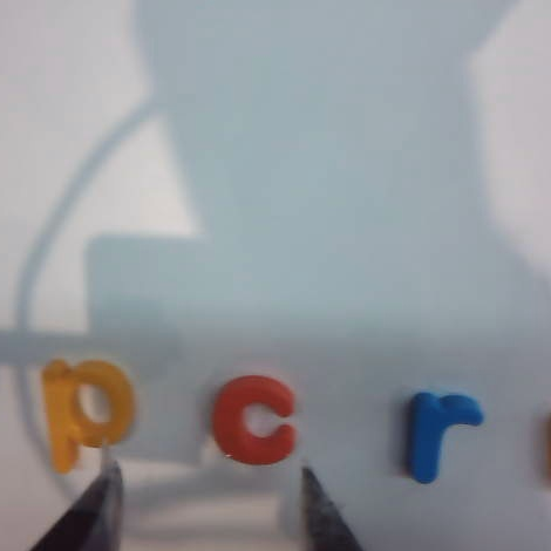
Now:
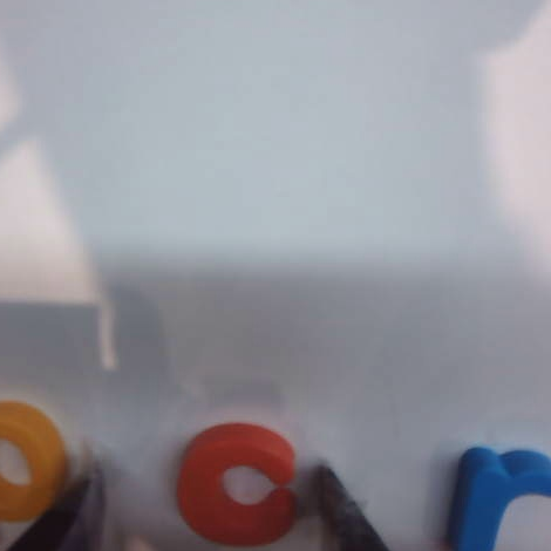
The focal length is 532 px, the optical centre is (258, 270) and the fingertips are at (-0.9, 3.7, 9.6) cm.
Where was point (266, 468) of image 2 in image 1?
[274, 405]
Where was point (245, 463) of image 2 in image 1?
[260, 401]
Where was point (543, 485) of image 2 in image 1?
[468, 418]
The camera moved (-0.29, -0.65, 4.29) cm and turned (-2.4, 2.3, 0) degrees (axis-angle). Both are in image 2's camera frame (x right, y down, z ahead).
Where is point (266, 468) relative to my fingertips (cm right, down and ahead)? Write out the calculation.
In image 1: (274, 405)
Lens distortion: small
Corrected for the turn = (274, 405) rotated by (2.4, -2.3, 0) degrees = (253, 381)
Disparity in y = 381 - 468 = -87 px
Pixels from centre = 381 - 270 = 111 px
Depth = (focal length * move down - pixels from centre * move ahead) / disparity = (532 * (-0.65) - 111 * 4.29) / (-87) = (-345.8 - 476.19) / (-87) = -821.99 / (-87) = 9.4 cm
Right of the camera = (x - centre x) * depth / focal length = (266 - 258) * 9.4 / 532 = 0.1 cm
Down from the camera = (y - centre y) * depth / focal length = (468 - 270) * 9.4 / 532 = 3.5 cm
Offset = (right, down, depth) - fingertips = (0.1, 3.5, 9.4) - (-0.9, 3.7, 9.6) = (1.0, -0.2, -0.2) cm
Would the fingertips close on that exact spot? yes
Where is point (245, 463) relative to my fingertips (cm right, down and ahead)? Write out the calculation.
In image 1: (260, 401)
Lens distortion: small
Corrected for the turn = (260, 401) rotated by (2.4, -2.3, 0) degrees = (239, 378)
Disparity in y = 378 - 463 = -85 px
Pixels from centre = 378 - 270 = 108 px
Depth = (focal length * move down - pixels from centre * move ahead) / disparity = (532 * (-0.65) - 108 * 4.29) / (-85) = (-345.8 - 463.32) / (-85) = -809.12 / (-85) = 9.5 cm
Right of the camera = (x - centre x) * depth / focal length = (245 - 258) * 9.5 / 532 = -0.2 cm
Down from the camera = (y - centre y) * depth / focal length = (463 - 270) * 9.5 / 532 = 3.4 cm
Offset = (right, down, depth) - fingertips = (-0.2, 3.4, 9.5) - (-0.9, 3.7, 9.6) = (0.7, -0.3, -0.1) cm
Would the fingertips close on that exact spot? yes
